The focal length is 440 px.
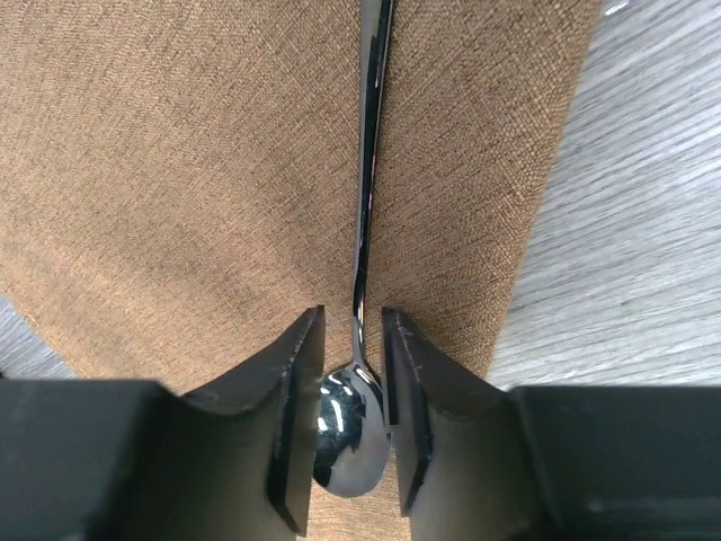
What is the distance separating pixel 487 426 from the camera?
0.139 feet

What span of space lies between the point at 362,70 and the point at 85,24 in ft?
0.331

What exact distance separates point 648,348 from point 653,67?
74mm

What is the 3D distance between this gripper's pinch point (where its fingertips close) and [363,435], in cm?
4.5

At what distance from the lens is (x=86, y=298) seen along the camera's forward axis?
8.63 inches

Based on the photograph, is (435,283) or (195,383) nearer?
(435,283)

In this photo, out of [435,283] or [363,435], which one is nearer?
[435,283]

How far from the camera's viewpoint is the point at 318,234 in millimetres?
147

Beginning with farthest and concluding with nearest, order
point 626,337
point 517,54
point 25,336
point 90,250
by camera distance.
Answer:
point 25,336 > point 90,250 > point 626,337 > point 517,54

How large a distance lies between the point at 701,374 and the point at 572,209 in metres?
0.060

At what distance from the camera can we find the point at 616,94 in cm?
9.9

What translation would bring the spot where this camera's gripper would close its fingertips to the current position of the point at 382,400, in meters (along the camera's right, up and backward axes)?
(0.010, -0.030, -0.012)

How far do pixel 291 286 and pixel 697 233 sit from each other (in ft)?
0.401

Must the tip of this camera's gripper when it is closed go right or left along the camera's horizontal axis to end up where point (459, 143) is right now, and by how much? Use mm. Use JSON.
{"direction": "right", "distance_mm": 28}

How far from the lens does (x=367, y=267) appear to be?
5.69 inches

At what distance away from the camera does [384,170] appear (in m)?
0.127

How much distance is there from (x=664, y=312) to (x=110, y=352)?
0.248 m

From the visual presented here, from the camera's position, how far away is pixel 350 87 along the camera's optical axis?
0.394 feet

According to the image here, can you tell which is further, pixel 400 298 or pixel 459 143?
pixel 400 298

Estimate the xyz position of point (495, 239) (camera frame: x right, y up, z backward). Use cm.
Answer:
(3.7, 0.9, -12.3)

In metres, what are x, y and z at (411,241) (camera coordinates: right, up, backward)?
(0.015, 0.009, -0.134)

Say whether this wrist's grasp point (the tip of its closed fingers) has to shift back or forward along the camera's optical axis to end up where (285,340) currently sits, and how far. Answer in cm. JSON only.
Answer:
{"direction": "back", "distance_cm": 3.8}

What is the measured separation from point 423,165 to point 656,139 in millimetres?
55

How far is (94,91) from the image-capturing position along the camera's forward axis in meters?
0.157

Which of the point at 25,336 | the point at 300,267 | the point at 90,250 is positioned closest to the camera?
the point at 300,267

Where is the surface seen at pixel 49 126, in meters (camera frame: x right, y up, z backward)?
(-0.125, 0.057, -0.175)

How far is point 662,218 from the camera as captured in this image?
0.352 feet
